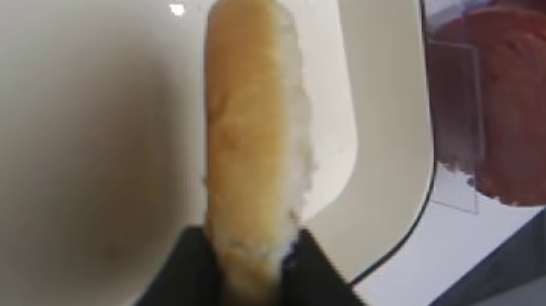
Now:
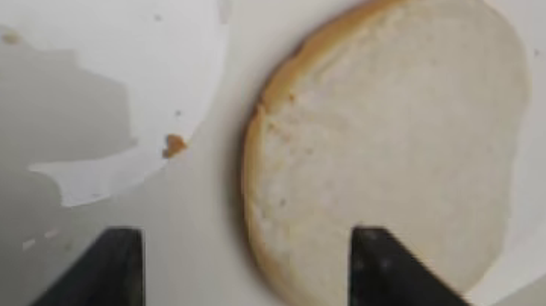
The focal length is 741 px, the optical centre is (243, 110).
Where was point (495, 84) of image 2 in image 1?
[177, 32]
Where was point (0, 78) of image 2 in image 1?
out of view
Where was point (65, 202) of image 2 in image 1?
out of view
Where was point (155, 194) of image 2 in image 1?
out of view
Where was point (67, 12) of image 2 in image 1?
out of view
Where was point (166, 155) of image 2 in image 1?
out of view
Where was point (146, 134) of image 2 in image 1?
out of view
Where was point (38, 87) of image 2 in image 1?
out of view
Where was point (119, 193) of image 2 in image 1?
out of view
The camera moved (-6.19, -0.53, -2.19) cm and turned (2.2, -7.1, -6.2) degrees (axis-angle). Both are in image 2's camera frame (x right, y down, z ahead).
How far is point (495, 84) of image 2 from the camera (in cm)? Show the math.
Match in image 1: (177, 32)
Lens distortion: small
Without the rotation = (177, 32) rotated by (-2.2, 7.1, 6.2) degrees = (276, 59)
Parallax in x = 276 − 495 = -219 px
Pixels from centre = 276 − 243 = 33 px
Depth = (focal length × move right − pixels from centre × move ahead) ÷ parallax = (741 × (-6.19) − 33 × (-2.19)) ÷ (-219) = (-4586.79 − (-72.27)) ÷ (-219) = -4514.52 ÷ (-219) = 20.6 cm
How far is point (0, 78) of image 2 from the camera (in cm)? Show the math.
Match in image 1: out of view, so can't triangulate
Estimated depth ≈ 14.1 cm
